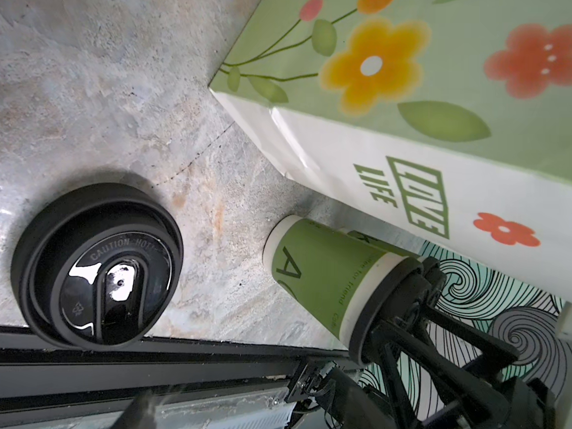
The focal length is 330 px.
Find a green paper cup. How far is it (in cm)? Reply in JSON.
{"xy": [336, 272], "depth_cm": 25.6}
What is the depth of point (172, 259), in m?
0.20
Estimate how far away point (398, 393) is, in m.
0.22
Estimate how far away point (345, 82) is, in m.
0.15
